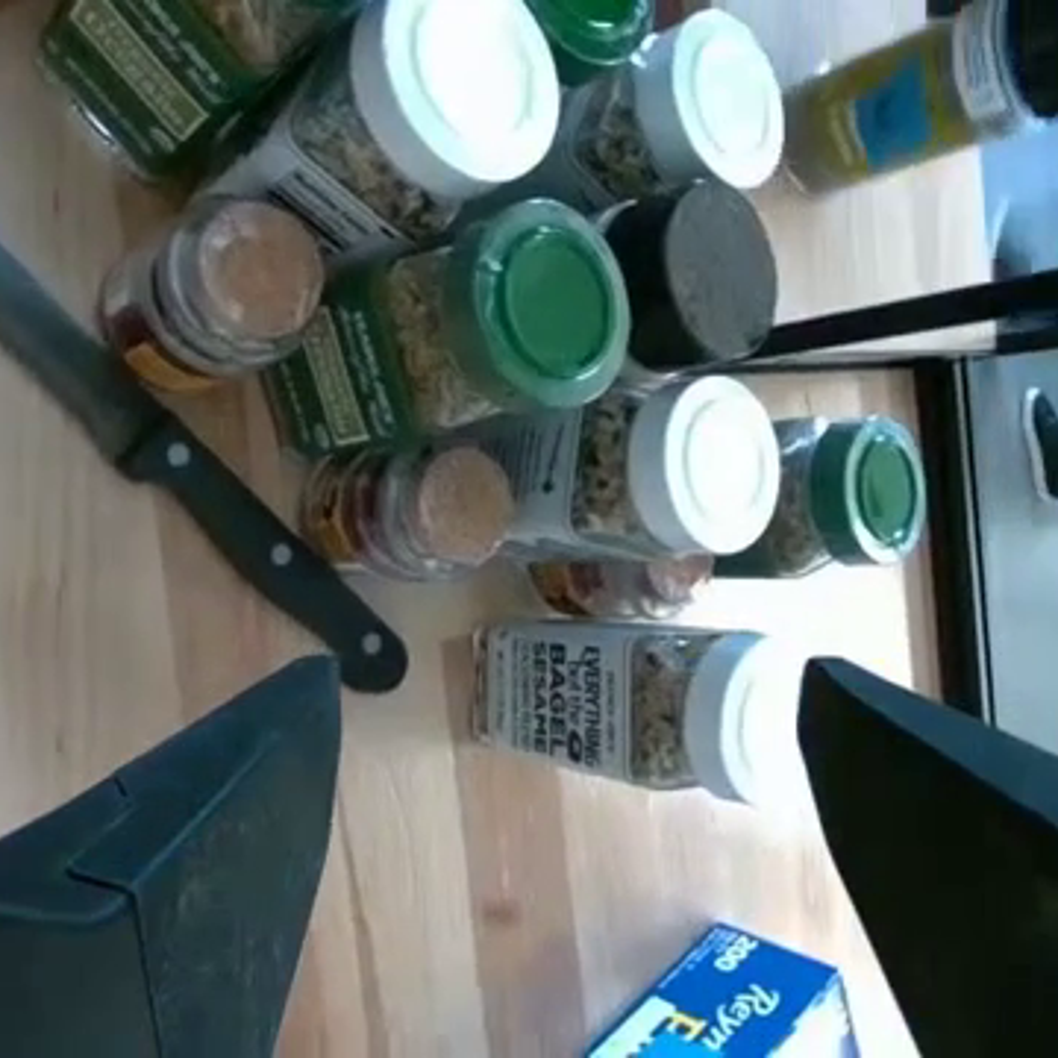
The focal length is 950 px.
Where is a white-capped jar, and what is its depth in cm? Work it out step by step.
Pixel: (412, 127)
Endpoints: (324, 54), (473, 195)
Apparent size = sqrt((473 - 324)^2 + (195 - 54)^2) = 205 px
Actual size ≈ 4.2 cm
Distance = focal length * actual size / apparent size = 950 * 4.2 / 205 = 19.5 cm
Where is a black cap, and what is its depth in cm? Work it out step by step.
Pixel: (686, 236)
Endpoints: (678, 190), (712, 362)
Apparent size = sqrt((712 - 678)^2 + (362 - 190)^2) = 175 px
Actual size ≈ 4.1 cm
Distance = focal length * actual size / apparent size = 950 * 4.1 / 175 = 22.3 cm
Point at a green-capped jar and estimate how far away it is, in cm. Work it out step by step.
Pixel: (471, 333)
Endpoints: (429, 251), (463, 424)
Apparent size = sqrt((463 - 429)^2 + (424 - 251)^2) = 176 px
Actual size ≈ 3.9 cm
Distance = focal length * actual size / apparent size = 950 * 3.9 / 176 = 21.1 cm
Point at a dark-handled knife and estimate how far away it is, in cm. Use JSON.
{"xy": [151, 445], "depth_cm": 24.6}
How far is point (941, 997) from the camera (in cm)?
7.9
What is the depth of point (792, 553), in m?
0.29
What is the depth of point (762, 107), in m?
0.25
